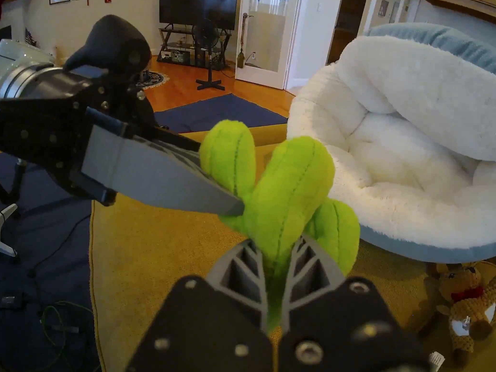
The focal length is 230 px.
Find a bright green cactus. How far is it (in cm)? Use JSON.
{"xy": [287, 205], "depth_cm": 10.0}
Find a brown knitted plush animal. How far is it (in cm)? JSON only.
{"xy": [479, 306], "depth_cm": 26.2}
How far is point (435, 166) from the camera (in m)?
0.436
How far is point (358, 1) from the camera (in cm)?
388.1
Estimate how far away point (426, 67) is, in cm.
31.1
